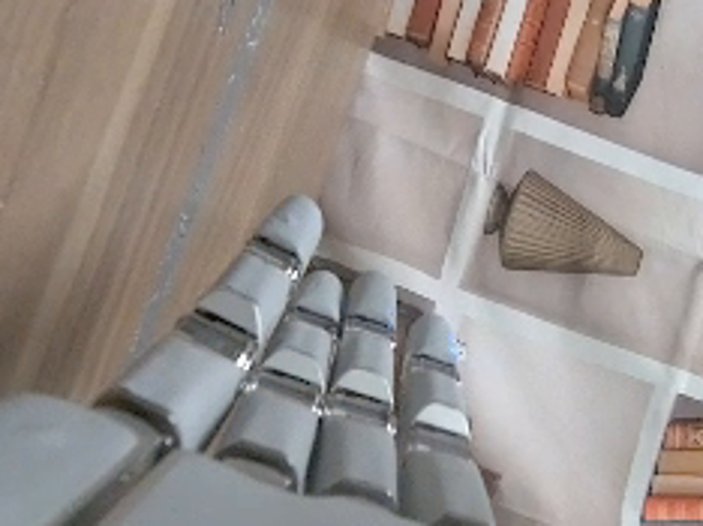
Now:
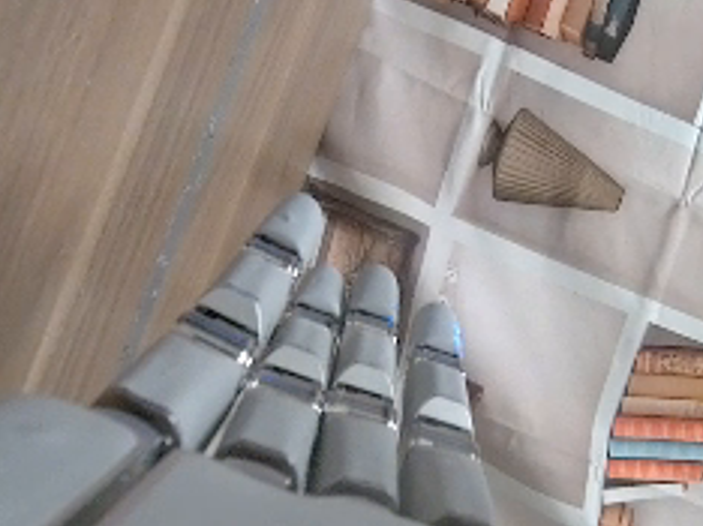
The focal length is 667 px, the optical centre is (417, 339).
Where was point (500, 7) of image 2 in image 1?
[500, 66]
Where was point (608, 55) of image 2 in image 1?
[617, 111]
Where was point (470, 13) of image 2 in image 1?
[469, 74]
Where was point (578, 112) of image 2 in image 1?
[589, 172]
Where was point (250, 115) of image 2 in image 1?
[230, 203]
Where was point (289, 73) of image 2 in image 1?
[275, 152]
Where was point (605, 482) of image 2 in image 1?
out of view
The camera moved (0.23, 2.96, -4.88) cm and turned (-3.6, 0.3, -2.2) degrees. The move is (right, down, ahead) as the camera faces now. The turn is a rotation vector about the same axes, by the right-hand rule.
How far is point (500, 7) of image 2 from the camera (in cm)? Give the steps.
In image 1: (500, 66)
Lens distortion: small, but non-square pixels can throw off triangulation
Depth ~ 59.5 cm
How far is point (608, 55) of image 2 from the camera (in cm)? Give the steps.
In image 1: (617, 111)
Lens distortion: small, but non-square pixels can throw off triangulation
Depth ~ 60.1 cm
